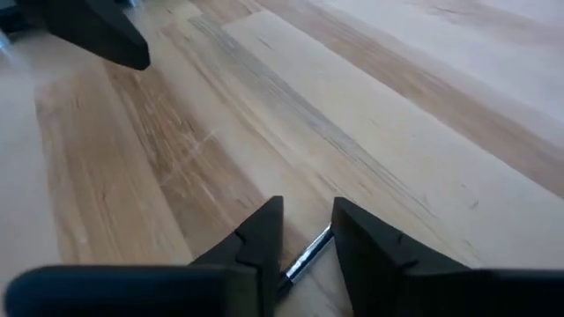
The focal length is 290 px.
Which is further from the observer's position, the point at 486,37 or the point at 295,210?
the point at 486,37

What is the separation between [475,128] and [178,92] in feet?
0.526

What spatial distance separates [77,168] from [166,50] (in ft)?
0.337

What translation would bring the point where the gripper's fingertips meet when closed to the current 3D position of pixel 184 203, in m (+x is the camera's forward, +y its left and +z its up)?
(0.013, 0.052, -0.001)

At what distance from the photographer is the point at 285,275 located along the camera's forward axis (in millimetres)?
102

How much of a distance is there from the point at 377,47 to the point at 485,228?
0.126m

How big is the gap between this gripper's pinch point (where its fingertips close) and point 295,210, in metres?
0.010

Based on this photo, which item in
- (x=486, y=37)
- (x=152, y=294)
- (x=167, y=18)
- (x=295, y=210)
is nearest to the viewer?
(x=152, y=294)

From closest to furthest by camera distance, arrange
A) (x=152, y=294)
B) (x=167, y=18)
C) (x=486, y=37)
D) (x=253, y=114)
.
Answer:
(x=152, y=294), (x=253, y=114), (x=486, y=37), (x=167, y=18)

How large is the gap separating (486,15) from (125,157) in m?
0.250

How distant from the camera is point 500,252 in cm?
10.1

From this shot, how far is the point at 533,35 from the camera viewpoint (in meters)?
0.181

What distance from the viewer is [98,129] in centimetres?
15.5

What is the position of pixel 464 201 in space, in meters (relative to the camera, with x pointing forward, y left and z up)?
(0.114, -0.073, -0.017)

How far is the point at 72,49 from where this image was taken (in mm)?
209

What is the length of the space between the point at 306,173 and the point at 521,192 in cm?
8.7

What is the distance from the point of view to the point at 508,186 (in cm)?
11.7

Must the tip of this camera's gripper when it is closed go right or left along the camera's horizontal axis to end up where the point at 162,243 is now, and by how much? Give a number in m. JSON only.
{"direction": "left", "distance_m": 0.058}

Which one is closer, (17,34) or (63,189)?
(63,189)

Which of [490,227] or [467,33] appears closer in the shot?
[490,227]

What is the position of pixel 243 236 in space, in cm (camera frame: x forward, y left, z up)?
(7.2, 1.0, -1.9)

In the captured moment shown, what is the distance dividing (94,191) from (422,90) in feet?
0.567

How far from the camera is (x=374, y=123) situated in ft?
0.471

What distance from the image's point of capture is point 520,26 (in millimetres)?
188

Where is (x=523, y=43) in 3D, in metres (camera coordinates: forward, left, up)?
(0.176, -0.150, 0.072)

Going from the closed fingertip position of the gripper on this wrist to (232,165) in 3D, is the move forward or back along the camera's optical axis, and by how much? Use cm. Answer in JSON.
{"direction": "forward", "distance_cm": 2.4}

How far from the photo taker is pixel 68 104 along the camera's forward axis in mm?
170
